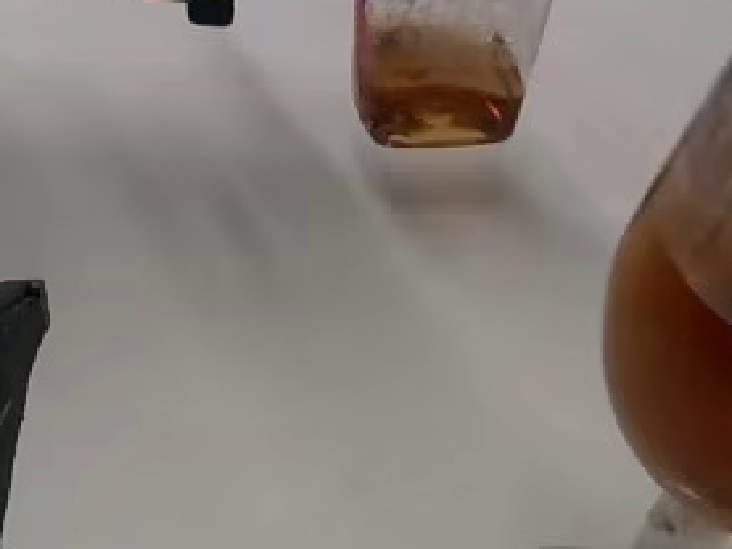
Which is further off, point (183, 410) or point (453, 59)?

Point (453, 59).

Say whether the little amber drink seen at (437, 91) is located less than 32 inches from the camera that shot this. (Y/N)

Y.

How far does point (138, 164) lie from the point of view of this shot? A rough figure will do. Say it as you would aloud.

Fifteen inches.

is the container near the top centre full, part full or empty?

part full

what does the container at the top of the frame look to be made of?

clear glass or plastic

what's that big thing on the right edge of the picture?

a stemmed glass of brown drink

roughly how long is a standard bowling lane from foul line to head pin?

about 18.3 m (60 ft)

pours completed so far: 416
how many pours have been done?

416 pours have been completed so far.

